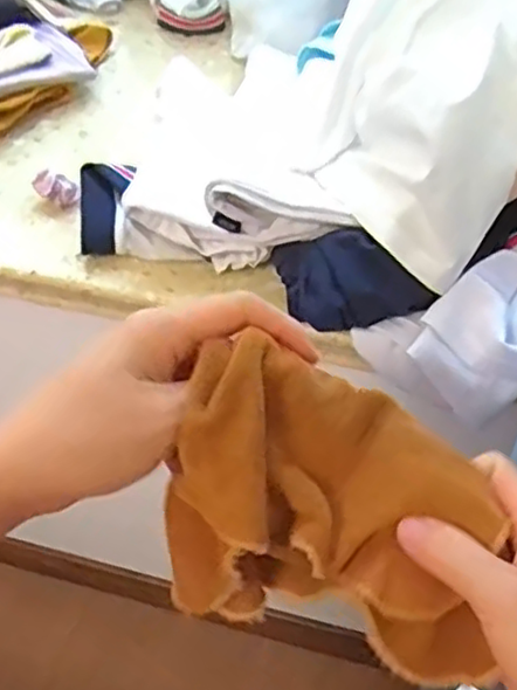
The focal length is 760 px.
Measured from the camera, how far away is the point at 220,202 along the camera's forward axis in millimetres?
608

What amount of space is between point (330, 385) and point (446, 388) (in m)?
0.249

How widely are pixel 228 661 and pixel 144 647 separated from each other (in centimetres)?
13.5

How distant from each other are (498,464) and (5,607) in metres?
1.026

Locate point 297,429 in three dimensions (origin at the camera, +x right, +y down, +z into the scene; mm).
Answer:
(18, 39, 342)

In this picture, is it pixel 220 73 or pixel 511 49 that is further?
pixel 220 73

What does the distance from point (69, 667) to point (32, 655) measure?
60 millimetres

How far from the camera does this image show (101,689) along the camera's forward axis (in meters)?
1.073

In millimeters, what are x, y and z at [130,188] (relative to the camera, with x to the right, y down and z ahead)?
(-105, -127, 652)

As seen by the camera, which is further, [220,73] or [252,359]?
[220,73]

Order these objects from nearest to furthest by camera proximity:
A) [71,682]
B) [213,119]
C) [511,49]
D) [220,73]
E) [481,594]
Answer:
1. [481,594]
2. [511,49]
3. [213,119]
4. [220,73]
5. [71,682]

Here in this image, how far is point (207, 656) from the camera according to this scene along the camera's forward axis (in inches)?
43.22

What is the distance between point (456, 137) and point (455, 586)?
330 millimetres

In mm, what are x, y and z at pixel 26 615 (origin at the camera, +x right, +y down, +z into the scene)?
(-359, 421, 1160)

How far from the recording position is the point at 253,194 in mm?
605

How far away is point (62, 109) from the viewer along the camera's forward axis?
0.872 meters

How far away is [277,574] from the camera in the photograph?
1.212ft

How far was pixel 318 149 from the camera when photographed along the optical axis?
2.071ft

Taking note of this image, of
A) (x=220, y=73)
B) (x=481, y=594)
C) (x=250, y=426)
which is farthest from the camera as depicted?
(x=220, y=73)

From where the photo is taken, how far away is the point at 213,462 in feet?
1.056

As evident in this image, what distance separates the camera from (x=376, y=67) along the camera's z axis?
584 millimetres

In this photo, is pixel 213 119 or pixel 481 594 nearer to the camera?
pixel 481 594

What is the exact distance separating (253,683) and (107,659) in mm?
230
